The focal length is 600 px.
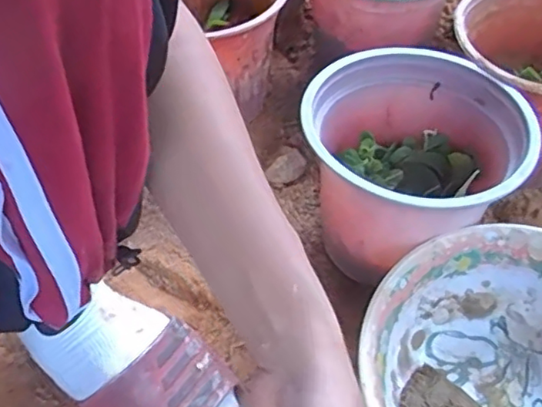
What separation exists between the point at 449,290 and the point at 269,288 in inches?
9.13

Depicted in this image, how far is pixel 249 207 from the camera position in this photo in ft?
1.015

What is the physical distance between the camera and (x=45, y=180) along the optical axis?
0.201m

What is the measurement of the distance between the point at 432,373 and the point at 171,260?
239 millimetres

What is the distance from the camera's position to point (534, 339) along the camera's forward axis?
48.0 centimetres

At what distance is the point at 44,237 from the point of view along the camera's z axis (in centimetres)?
22.5

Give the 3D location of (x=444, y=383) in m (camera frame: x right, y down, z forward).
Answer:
(0.134, 0.138, 0.457)

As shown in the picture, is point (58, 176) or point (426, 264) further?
point (426, 264)

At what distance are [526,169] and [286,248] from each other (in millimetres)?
200

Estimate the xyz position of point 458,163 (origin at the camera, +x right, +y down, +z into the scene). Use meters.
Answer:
(0.156, -0.033, 0.495)

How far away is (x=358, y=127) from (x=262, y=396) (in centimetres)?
29.4

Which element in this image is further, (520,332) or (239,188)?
(520,332)

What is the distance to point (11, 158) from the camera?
0.626 feet

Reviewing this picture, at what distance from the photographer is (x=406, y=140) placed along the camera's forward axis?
52.4 centimetres

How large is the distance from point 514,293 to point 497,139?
12.3 cm

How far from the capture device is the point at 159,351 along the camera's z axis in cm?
42.0

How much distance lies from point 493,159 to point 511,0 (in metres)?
0.190

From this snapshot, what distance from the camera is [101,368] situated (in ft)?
1.329

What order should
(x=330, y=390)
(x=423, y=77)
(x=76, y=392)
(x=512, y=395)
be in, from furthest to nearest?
(x=423, y=77) > (x=512, y=395) > (x=76, y=392) > (x=330, y=390)

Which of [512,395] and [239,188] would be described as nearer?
[239,188]

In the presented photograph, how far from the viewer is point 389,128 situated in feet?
1.726

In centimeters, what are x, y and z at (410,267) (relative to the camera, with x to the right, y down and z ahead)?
(10.3, 4.7, 43.8)

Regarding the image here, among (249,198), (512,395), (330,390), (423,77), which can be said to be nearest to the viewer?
(330,390)
